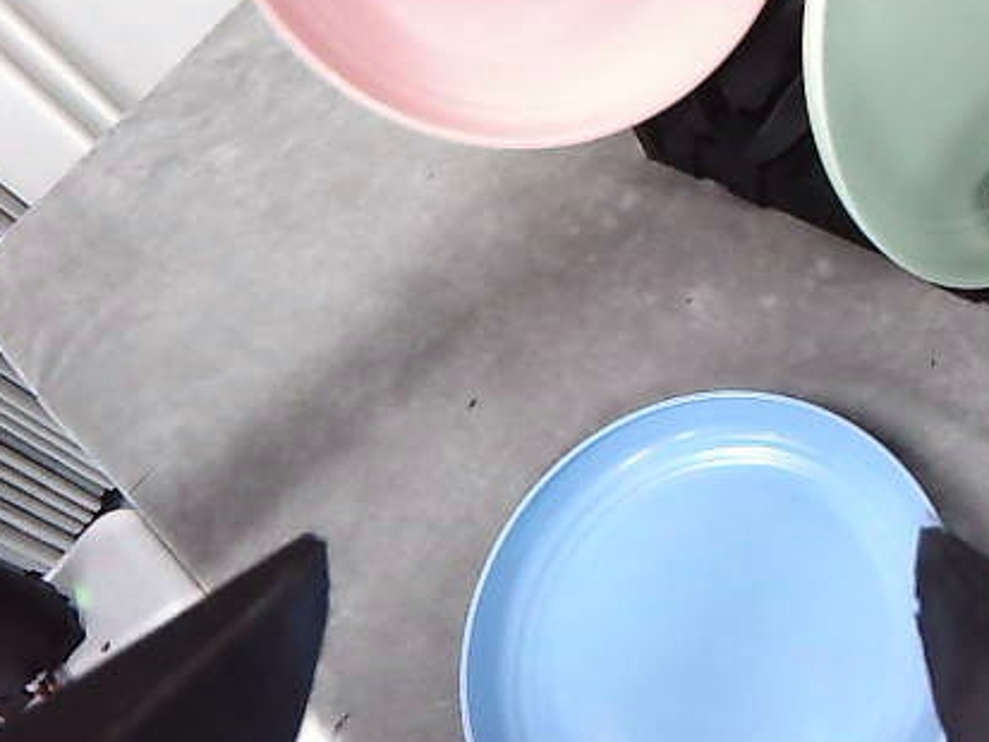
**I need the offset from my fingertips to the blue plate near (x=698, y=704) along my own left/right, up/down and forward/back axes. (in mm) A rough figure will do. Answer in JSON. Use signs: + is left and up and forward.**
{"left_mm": -30, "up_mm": -217, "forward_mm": 224}

